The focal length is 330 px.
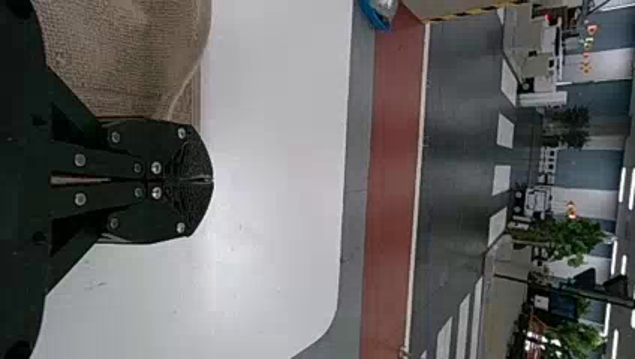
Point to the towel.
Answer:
(120, 53)

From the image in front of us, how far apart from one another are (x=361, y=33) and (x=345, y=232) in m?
1.200

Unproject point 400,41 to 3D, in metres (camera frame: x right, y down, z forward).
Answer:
(0.576, -1.009, 2.382)

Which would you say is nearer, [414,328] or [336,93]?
[336,93]

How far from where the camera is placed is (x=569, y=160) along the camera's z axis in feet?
40.826

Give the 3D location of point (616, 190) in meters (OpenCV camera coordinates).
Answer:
(10.617, 0.455, 11.645)

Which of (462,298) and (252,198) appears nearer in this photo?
(252,198)

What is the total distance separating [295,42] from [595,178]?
1550.8 centimetres

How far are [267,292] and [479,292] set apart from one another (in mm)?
6189

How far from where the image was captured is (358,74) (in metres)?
1.951

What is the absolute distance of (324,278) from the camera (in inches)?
15.76

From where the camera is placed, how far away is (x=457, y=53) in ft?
11.621

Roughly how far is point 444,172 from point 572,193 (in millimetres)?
12210

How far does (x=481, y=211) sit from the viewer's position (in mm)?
5172

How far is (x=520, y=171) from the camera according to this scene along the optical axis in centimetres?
858.2

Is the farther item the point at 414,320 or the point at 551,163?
the point at 551,163

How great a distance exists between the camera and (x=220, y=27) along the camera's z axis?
0.867 ft

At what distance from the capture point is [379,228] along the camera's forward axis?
93.45 inches
